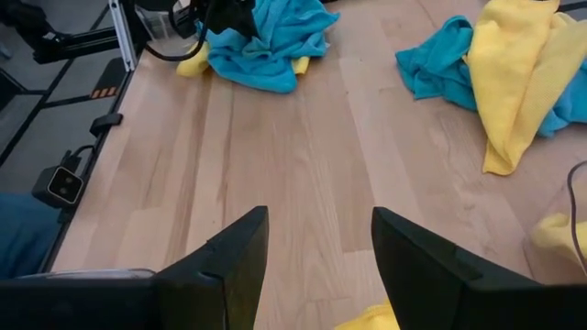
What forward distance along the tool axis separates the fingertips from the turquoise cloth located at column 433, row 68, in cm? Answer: About 34.3 cm.
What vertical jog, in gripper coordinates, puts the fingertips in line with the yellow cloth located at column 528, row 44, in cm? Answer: Go 6.9 cm up.
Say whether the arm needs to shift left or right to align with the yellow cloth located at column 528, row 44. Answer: Should be right.
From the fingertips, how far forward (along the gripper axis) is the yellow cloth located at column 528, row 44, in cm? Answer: About 29.8 cm, forward only.
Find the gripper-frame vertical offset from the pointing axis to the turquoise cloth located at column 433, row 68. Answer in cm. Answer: Move the gripper 3.9 cm up.
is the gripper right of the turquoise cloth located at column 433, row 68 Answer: Nope
